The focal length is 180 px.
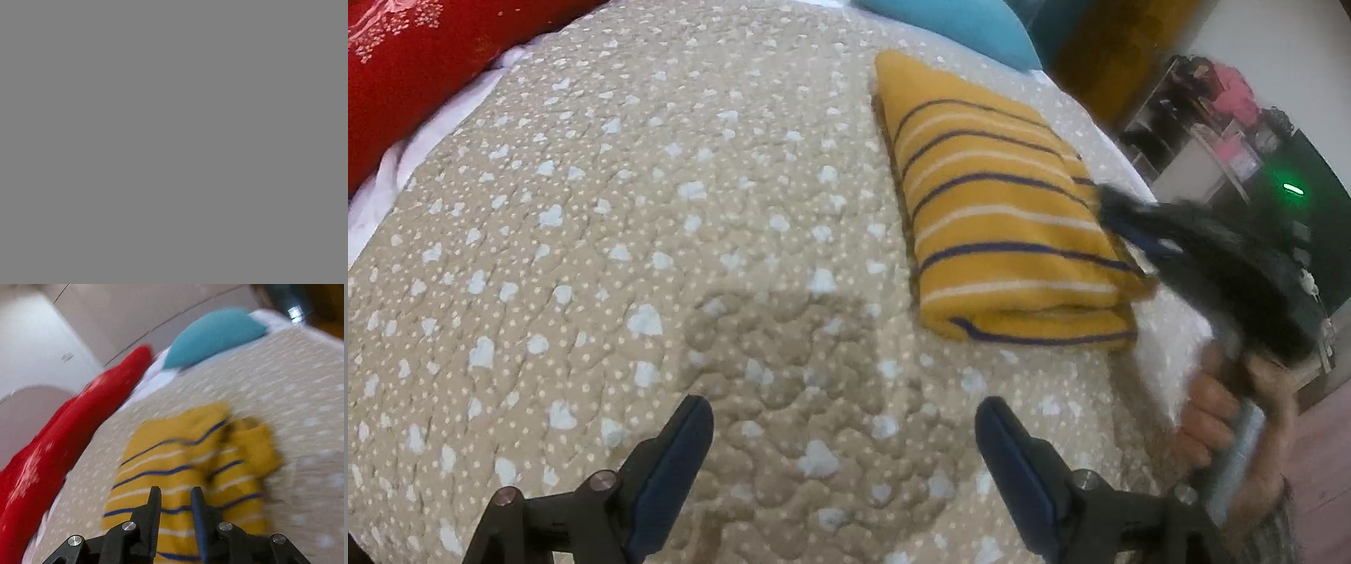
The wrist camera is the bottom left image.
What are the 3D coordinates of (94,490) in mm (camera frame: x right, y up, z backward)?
(-194, -161, -391)

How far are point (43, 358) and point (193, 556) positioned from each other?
7.422 ft

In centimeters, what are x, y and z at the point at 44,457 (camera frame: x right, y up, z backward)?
(-47.5, -11.1, -53.2)

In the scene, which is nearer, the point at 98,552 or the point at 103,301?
the point at 98,552

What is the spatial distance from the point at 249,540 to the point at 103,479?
409 mm

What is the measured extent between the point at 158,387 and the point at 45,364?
5.631ft

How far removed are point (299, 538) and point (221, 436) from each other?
142 millimetres

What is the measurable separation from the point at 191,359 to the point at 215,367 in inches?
6.43

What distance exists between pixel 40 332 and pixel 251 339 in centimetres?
232.5

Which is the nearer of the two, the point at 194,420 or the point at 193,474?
the point at 193,474

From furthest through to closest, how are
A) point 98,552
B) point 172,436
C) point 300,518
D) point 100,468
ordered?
point 100,468 > point 172,436 > point 300,518 > point 98,552

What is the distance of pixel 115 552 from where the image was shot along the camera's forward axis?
0.180ft

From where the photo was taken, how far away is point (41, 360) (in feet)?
5.033

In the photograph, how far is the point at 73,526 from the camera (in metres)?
0.324

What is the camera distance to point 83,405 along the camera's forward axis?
72.4cm

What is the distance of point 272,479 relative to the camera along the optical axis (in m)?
0.169

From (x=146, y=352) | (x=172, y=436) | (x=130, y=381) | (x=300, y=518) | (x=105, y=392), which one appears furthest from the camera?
(x=146, y=352)

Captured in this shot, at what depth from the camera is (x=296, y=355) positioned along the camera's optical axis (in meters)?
0.309

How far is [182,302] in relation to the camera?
1671 millimetres

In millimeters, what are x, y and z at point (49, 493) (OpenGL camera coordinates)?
(-449, -239, -503)

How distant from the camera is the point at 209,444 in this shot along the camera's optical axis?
19.1cm

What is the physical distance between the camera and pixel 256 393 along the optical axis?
0.302 metres

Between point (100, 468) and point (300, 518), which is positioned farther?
point (100, 468)
